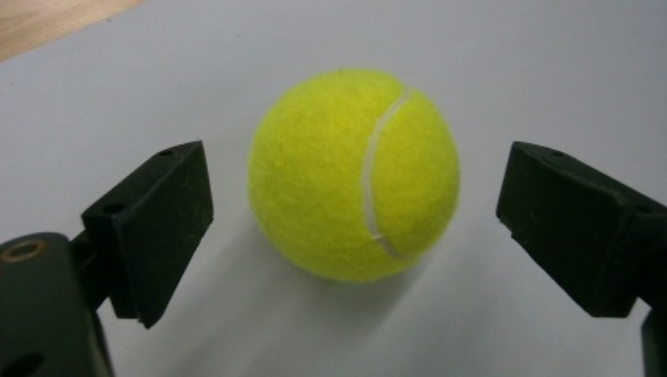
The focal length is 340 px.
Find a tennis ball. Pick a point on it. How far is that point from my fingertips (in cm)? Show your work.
Where the fingertips would meet: at (348, 173), depth ≈ 10.8 cm
Tennis ball: at (353, 175), depth ≈ 7.9 cm
Forward = object depth - fingertip depth = 7.9 - 10.8 = -2.9 cm
Right of the fingertips ≈ 0.0 cm
Down from the fingertips ≈ 0.2 cm
Distance = sqrt(forward^2 + right^2 + down^2) = sqrt((-2.9)^2 + 0.0^2 + 0.2^2) = 2.9 cm
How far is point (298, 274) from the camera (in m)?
0.126
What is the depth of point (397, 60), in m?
0.176
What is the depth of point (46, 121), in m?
0.143
